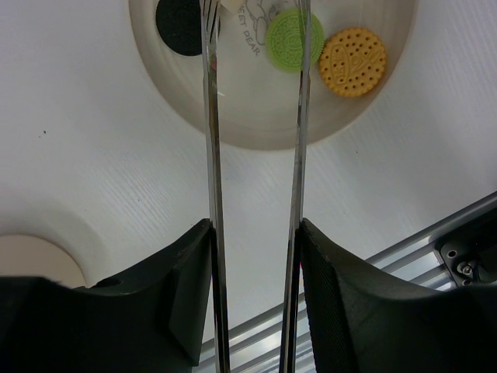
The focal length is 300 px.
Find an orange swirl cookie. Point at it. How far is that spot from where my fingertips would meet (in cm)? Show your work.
Where the fingertips would meet: pixel (254, 226), depth: about 14.9 cm
Orange swirl cookie: pixel (352, 61), depth: about 22.0 cm
Ahead = object depth - fingertip depth = 22.0 - 14.9 = 7.1 cm
Right of the fingertips: about 7.3 cm
Down from the fingertips: about -11.1 cm
Distance = sqrt(ahead^2 + right^2 + down^2) = sqrt(7.1^2 + 7.3^2 + (-11.1)^2) = 15.1 cm
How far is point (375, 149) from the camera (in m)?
0.264
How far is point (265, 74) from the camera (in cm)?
23.9
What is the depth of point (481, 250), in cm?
28.8
